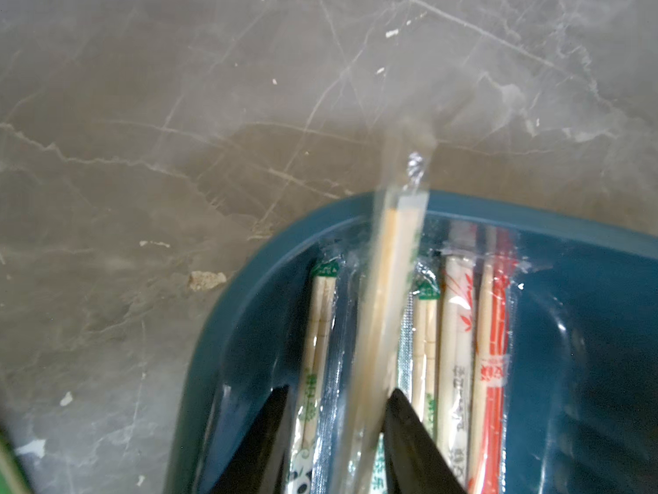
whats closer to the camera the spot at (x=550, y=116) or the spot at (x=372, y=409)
spot at (x=372, y=409)
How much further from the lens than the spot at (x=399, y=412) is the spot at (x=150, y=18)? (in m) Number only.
0.040
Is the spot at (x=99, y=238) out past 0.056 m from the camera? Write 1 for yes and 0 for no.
1
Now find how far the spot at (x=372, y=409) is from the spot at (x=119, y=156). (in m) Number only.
0.133
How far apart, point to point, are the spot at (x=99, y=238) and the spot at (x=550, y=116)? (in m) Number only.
0.207
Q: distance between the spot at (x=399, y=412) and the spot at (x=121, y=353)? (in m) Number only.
0.113
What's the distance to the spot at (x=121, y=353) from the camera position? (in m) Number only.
0.123
